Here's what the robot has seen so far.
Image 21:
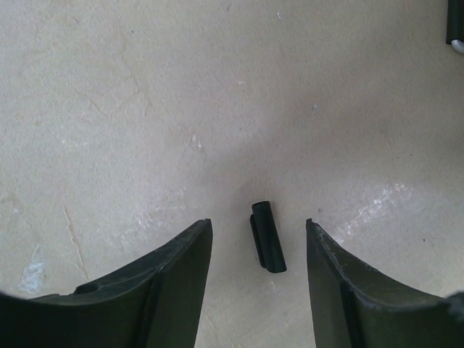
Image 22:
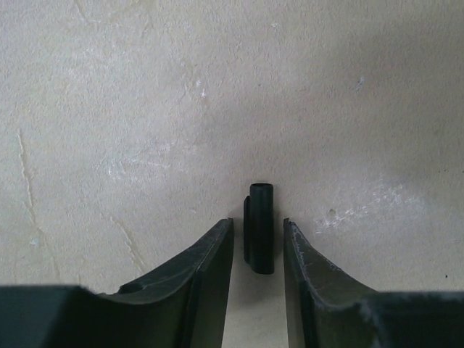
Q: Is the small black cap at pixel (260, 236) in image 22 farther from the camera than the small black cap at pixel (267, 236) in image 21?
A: no
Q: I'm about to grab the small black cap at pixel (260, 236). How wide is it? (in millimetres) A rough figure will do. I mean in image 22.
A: around 14 millimetres
